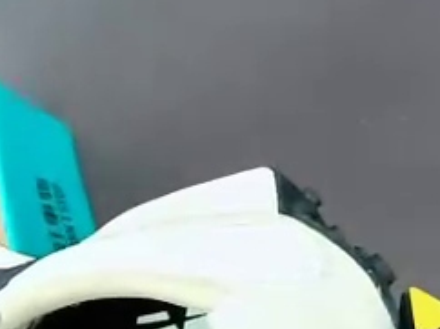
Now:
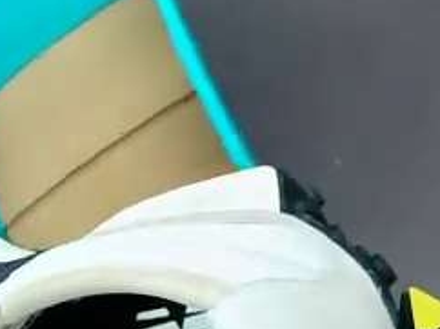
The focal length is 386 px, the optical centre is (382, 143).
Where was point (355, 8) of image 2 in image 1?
hidden
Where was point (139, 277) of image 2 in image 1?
on the gripper
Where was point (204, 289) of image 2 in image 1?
on the gripper
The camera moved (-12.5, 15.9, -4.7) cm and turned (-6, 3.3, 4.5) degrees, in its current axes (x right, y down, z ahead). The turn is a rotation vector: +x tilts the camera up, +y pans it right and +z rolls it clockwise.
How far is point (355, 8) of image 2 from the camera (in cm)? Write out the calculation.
Match in image 1: hidden, so can't triangulate
Depth by eye: about 38.3 cm
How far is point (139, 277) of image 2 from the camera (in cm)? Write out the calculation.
Match in image 1: it moves with the camera, so can't triangulate
Depth by eye: about 6.9 cm
